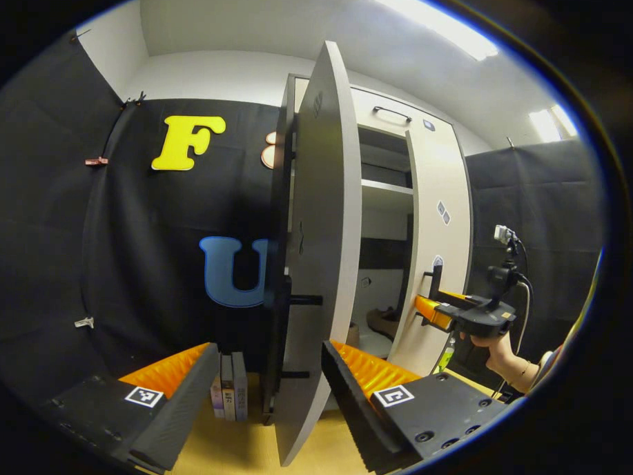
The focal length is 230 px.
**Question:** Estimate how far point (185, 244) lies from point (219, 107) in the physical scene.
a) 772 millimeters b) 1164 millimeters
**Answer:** a) 772 millimeters

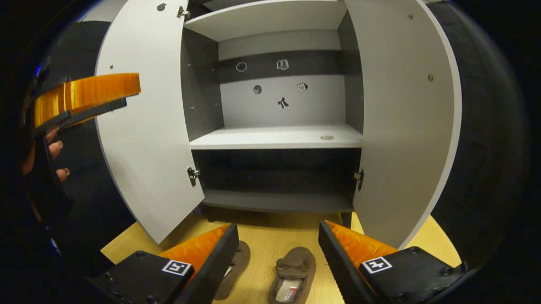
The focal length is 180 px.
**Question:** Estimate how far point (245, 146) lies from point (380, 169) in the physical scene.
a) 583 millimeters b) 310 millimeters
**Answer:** b) 310 millimeters

